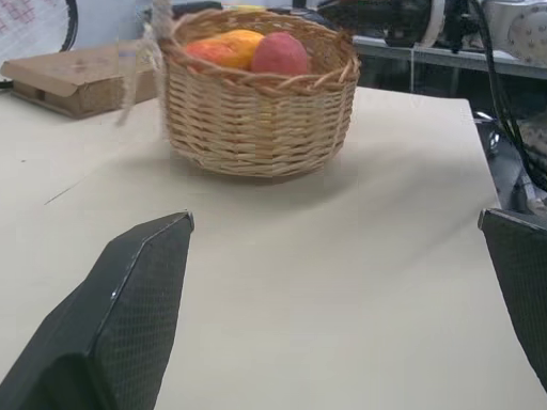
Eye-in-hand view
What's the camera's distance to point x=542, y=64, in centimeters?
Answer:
It's roughly 37.2cm from the lens.
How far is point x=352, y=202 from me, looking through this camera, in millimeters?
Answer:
385mm or so.
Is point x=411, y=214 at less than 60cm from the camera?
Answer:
Yes.
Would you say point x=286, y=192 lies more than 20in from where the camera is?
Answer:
No.
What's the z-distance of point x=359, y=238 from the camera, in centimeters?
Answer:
Close to 34.1cm.
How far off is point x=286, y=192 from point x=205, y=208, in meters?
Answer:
Estimated: 0.078m.
